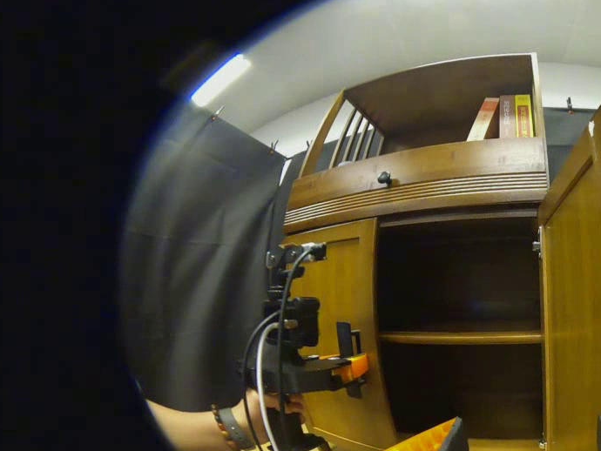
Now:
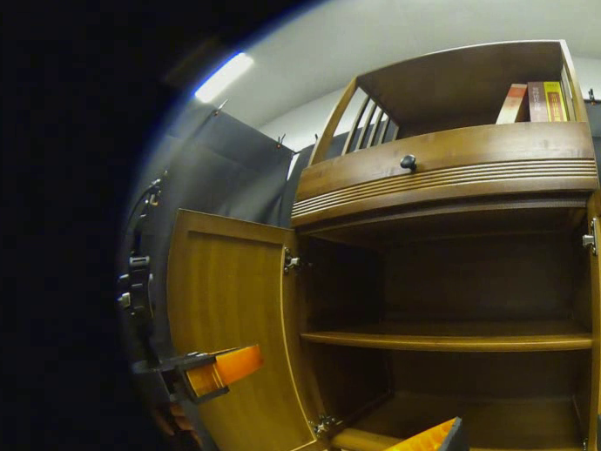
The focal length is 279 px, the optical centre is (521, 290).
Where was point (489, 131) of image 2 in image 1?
[456, 148]
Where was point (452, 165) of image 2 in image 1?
[423, 180]
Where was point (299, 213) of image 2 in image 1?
[290, 221]
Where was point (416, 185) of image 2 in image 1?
[393, 198]
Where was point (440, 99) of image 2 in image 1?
[422, 111]
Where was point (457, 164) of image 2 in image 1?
[428, 179]
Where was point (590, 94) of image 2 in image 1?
[567, 103]
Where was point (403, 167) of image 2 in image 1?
[380, 182]
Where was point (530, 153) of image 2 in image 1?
[490, 168]
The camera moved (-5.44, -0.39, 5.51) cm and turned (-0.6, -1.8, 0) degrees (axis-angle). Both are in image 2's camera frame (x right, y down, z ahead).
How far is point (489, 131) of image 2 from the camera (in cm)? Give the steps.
In image 1: (456, 148)
Lens distortion: too large to triangulate
Depth by eye ~ 39.4 cm
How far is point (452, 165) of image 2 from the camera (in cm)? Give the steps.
In image 1: (423, 180)
Lens distortion: too large to triangulate
Depth by eye ~ 39.2 cm
